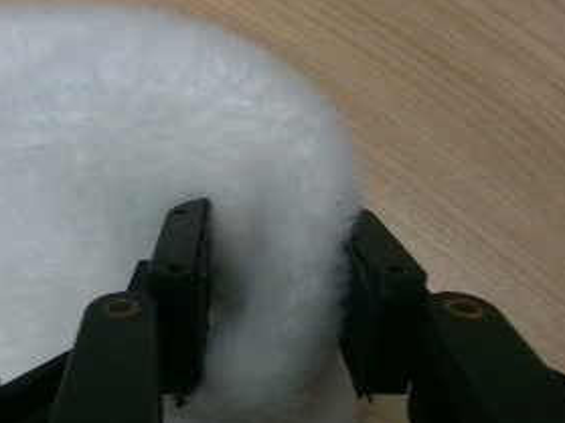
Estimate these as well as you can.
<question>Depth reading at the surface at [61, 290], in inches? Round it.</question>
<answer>4</answer>
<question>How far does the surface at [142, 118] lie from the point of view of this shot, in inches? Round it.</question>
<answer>4</answer>
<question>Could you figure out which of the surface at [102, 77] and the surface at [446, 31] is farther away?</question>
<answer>surface at [446, 31]</answer>
